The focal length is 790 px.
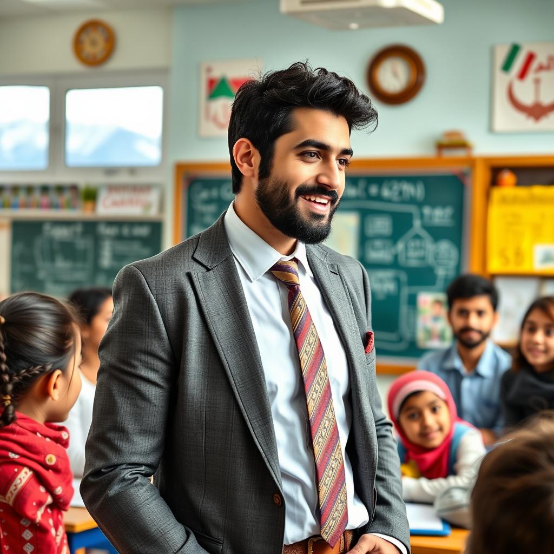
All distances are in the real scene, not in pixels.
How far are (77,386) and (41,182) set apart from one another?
4.04 meters

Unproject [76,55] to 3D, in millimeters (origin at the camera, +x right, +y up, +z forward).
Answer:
(-1385, 1526, 5469)

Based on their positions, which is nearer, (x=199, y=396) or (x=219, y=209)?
(x=199, y=396)

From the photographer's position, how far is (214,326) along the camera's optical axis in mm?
1431

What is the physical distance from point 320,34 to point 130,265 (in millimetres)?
3748

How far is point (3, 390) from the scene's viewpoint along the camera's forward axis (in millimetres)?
1749

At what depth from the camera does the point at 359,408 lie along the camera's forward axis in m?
1.55

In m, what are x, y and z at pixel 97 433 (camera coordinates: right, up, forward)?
(-0.32, -0.28, 1.40)

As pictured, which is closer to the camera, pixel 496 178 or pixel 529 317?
pixel 529 317

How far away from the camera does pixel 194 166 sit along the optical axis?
5125mm

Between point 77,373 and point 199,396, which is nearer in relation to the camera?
point 199,396

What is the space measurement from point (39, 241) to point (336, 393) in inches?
178

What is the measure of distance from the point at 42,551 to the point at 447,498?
1256mm

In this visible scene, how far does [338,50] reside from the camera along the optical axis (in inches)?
190

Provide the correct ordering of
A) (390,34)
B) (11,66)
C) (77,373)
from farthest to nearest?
(11,66) → (390,34) → (77,373)

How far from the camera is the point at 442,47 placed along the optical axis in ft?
15.1

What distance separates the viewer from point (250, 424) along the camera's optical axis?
1379mm

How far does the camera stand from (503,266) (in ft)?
14.7

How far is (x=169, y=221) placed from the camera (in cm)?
524

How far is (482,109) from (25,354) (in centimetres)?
347

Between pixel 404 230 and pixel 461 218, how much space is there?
0.34 m

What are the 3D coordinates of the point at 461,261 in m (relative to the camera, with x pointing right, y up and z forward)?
(1.07, 0.09, 4.61)

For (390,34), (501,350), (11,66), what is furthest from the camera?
(11,66)
